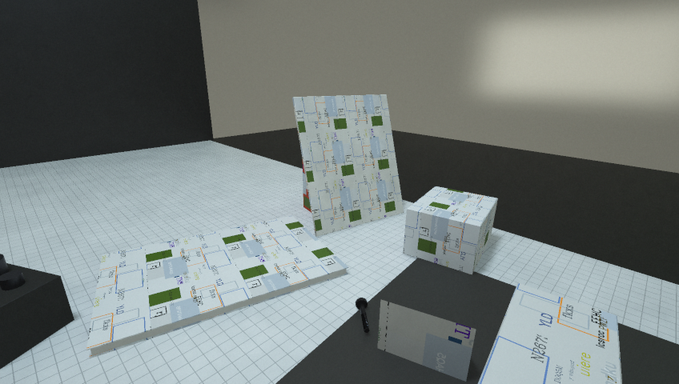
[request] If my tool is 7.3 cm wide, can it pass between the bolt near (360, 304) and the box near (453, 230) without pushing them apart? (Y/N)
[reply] Y
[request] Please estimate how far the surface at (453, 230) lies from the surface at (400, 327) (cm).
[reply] 16.0 cm
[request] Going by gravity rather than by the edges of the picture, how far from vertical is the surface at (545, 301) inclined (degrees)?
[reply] 90 degrees
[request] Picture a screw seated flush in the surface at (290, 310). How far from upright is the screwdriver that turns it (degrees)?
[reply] 0 degrees
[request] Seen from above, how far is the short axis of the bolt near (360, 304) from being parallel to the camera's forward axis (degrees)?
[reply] 86 degrees
